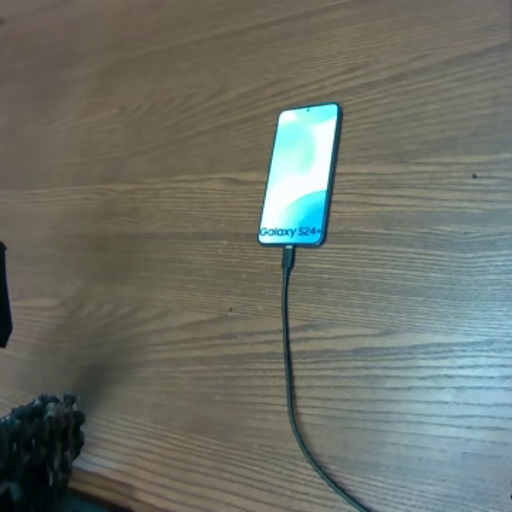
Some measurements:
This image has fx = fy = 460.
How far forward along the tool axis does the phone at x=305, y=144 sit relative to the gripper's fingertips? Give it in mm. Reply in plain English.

The forward offset of the phone at x=305, y=144 from the gripper's fingertips along the approach axis is 424 mm.

